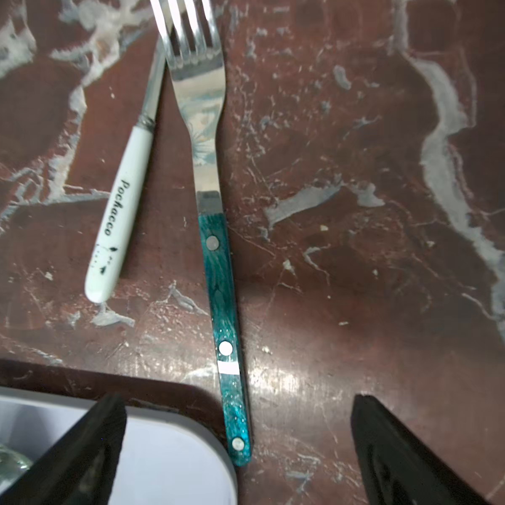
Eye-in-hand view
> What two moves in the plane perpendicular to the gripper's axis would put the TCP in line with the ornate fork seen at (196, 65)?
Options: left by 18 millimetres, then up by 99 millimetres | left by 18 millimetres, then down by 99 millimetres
left by 18 millimetres, then up by 99 millimetres
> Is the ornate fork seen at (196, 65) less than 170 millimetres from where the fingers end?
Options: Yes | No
Yes
